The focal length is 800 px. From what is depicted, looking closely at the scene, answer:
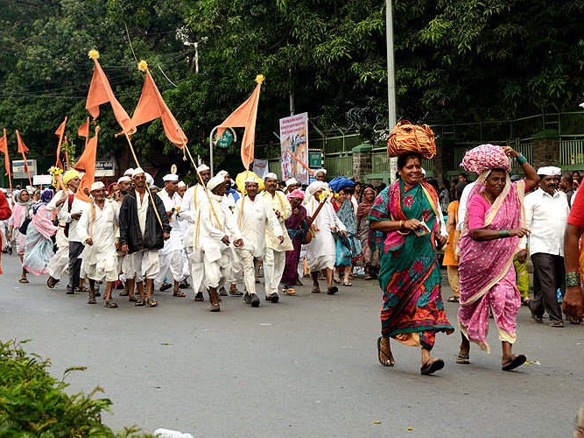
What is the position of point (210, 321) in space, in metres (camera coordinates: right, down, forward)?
(-0.99, 1.25, 9.72)

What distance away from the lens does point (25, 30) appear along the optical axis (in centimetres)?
4275

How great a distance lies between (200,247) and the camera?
1128cm

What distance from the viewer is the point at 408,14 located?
1767 centimetres

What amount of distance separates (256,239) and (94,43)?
29636mm

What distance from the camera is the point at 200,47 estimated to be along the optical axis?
32.8 m

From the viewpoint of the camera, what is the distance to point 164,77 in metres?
37.9

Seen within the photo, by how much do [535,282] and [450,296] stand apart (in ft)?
8.82

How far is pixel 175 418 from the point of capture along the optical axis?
5.23m

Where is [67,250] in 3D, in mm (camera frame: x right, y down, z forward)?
(-3924, 544, 14020)

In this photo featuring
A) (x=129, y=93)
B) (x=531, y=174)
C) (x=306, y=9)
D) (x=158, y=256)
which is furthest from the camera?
(x=129, y=93)

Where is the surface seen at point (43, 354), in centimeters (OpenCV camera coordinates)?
(-234, 127, 753)

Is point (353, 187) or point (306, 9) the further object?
point (306, 9)

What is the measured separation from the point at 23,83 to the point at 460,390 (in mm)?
39507

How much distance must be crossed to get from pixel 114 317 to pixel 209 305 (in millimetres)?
1646

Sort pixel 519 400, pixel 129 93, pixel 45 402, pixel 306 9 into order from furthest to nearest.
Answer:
1. pixel 129 93
2. pixel 306 9
3. pixel 519 400
4. pixel 45 402

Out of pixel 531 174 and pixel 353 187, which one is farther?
pixel 353 187

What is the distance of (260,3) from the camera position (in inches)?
830

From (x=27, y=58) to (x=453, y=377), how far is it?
121ft

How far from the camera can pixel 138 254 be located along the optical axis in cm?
1172

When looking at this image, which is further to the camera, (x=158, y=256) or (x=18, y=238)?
(x=18, y=238)

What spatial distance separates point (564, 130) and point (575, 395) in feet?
46.5

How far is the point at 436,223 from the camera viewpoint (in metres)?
7.01
